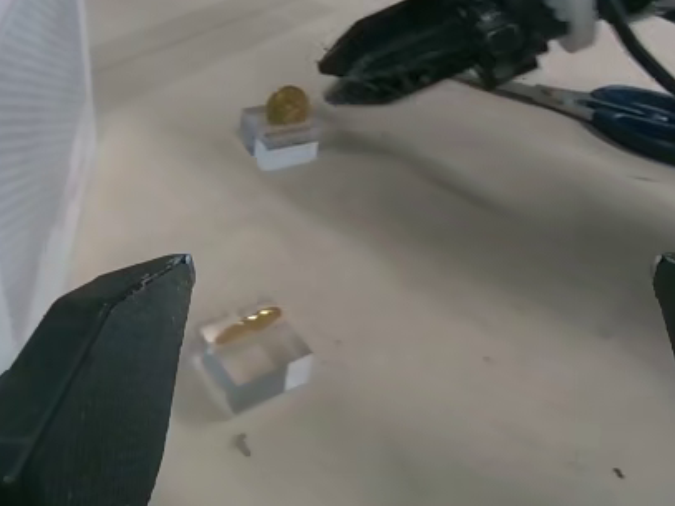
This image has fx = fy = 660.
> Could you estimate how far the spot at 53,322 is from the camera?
7 centimetres.
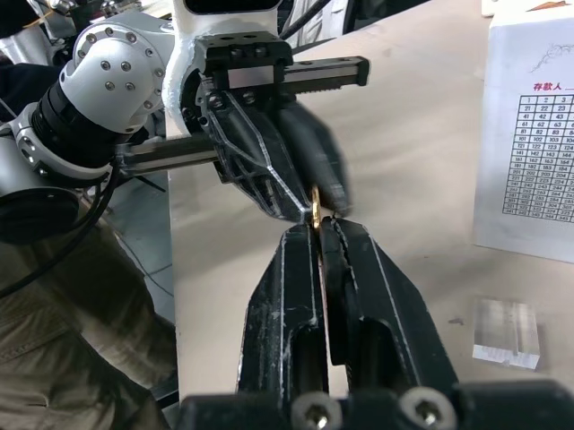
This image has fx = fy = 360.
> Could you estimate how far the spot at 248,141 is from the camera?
11 centimetres.
